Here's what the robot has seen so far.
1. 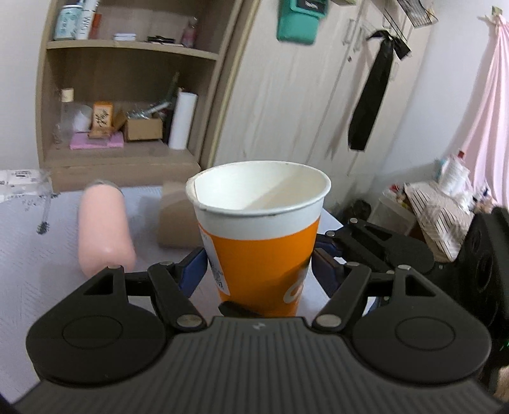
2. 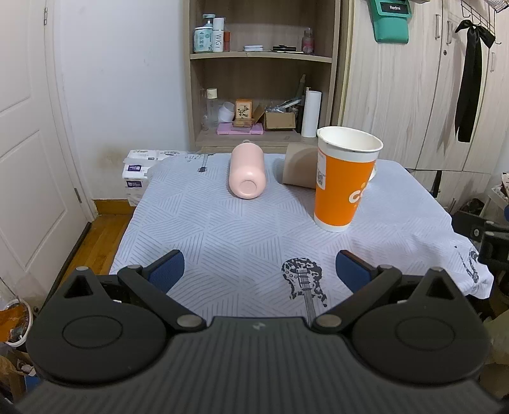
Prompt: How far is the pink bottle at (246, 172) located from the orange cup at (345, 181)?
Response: ~151 mm

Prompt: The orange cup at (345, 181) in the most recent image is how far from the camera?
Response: ~277 mm

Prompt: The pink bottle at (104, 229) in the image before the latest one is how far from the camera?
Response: ~186 mm

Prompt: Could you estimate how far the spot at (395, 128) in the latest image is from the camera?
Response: ~722 mm

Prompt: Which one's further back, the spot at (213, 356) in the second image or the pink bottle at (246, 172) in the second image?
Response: the pink bottle at (246, 172) in the second image

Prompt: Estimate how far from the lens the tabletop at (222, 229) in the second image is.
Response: ~323 mm

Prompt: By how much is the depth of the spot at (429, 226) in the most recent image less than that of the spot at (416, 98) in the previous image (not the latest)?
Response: 751 mm

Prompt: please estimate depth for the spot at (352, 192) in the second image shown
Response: ~288 mm

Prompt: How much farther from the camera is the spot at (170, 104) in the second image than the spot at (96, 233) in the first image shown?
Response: 866 mm

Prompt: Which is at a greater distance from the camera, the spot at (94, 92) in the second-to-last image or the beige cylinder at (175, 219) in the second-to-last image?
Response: the spot at (94, 92) in the second-to-last image

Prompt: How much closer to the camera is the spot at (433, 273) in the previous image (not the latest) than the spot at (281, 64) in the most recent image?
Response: 772 mm

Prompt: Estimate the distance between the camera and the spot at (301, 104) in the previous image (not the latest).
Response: ~709 mm

